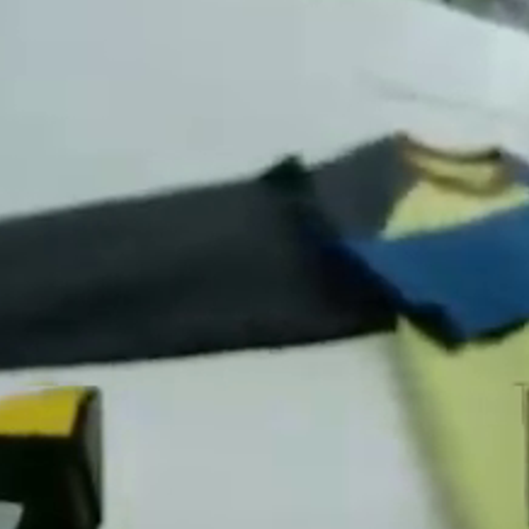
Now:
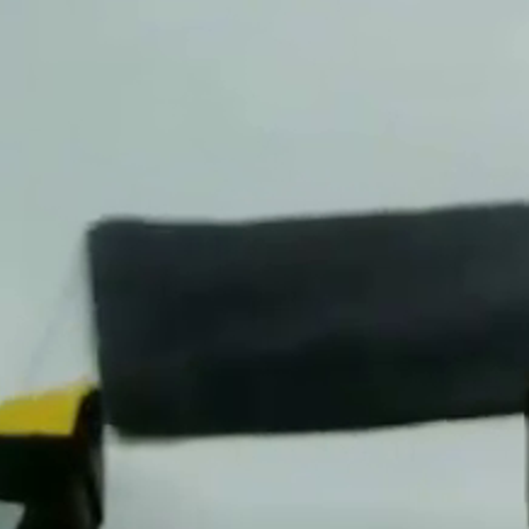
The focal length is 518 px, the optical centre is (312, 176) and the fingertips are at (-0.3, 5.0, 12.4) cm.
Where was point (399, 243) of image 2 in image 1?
[47, 237]
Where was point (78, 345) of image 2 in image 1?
out of view
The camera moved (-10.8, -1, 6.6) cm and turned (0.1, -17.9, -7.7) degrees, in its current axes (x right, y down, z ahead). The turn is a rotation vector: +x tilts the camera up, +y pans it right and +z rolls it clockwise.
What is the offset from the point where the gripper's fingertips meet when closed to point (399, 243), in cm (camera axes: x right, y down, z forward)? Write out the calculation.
Same point in image 1: (47, 237)
Lens distortion: too large to triangulate
Depth by eye: about 22.2 cm
Right of the camera = (x - centre x) * depth / focal length = (399 - 312) * 22.2 / 518 = 3.7 cm
Down from the camera = (y - centre y) * depth / focal length = (243 - 176) * 22.2 / 518 = 2.9 cm
Offset = (right, down, depth) - fingertips = (3.7, 2.9, 22.2) - (-0.3, 5.0, 12.4) = (4.0, -2.1, 9.8) cm
If I closed now, would that point be between the fingertips? no
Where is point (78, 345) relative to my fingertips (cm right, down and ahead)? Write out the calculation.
Same point in image 1: out of view, so can't triangulate
Depth by eye: about 14.9 cm
Right of the camera: about -7.6 cm
Down from the camera: about 5.5 cm
Offset = (right, down, depth) - fingertips = (-7.6, 5.5, 14.9) - (-0.3, 5.0, 12.4) = (-7.3, 0.5, 2.5) cm
If I closed now, would that point be between the fingertips? no
